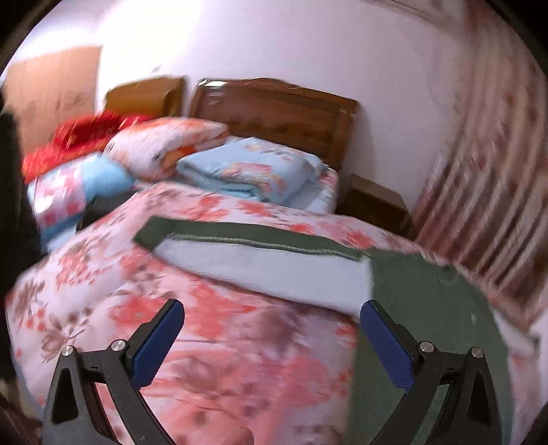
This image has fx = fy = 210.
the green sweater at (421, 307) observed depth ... 25.5 cm
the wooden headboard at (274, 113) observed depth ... 149.8 cm
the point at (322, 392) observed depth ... 16.1 cm
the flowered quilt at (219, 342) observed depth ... 19.2 cm
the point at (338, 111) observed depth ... 134.7 cm
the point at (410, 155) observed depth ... 133.9 cm
